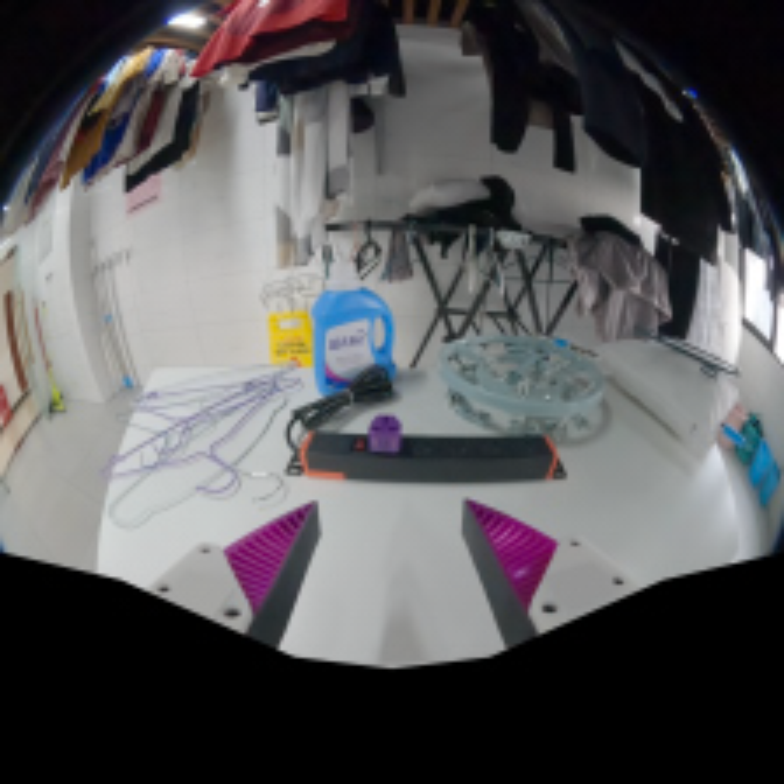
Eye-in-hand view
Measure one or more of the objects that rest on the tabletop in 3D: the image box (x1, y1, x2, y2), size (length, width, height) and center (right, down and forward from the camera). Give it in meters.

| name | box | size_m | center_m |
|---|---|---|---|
| black power strip | [301, 430, 567, 483] | [0.347, 0.038, 0.041] | [0.063, 0.089, 0.368] |

